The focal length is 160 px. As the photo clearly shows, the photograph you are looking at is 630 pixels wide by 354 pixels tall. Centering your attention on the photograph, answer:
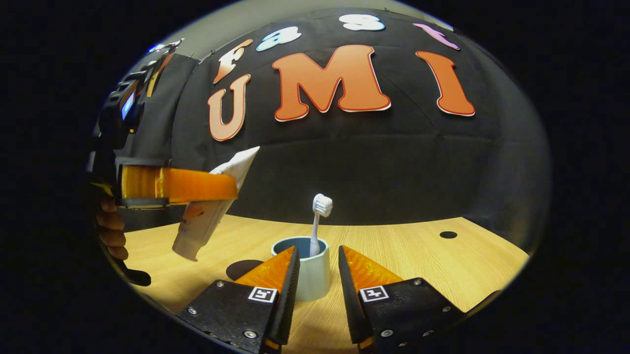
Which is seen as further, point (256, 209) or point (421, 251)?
point (256, 209)

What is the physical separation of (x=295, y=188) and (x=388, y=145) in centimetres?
31.4

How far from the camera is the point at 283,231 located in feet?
1.499

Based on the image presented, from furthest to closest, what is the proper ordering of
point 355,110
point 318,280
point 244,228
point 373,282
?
point 244,228 → point 355,110 → point 318,280 → point 373,282

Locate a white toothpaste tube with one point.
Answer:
(206, 216)

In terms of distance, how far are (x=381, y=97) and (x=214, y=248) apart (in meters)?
0.643

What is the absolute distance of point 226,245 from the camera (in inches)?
13.18

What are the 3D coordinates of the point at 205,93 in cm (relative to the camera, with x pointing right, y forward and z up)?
(-56.1, 51.9, 50.5)

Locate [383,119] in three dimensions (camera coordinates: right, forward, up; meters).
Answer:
(0.182, 0.374, 0.193)

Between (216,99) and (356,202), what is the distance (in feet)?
2.452

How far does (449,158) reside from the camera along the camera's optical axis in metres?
0.338

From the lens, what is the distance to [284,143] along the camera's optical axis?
1.528 feet

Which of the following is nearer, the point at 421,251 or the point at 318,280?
the point at 318,280

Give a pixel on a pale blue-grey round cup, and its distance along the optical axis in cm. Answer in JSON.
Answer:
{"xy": [312, 275], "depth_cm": 16.2}

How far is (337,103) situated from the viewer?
389mm

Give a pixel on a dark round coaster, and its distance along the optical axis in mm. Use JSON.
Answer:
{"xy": [243, 269], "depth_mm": 234}

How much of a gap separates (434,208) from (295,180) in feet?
1.516

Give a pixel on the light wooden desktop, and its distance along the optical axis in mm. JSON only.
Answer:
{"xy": [418, 250], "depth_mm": 261}

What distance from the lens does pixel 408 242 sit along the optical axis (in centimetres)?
31.2

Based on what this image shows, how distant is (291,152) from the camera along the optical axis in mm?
467

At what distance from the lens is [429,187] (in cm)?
38.3

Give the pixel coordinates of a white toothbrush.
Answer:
(317, 221)
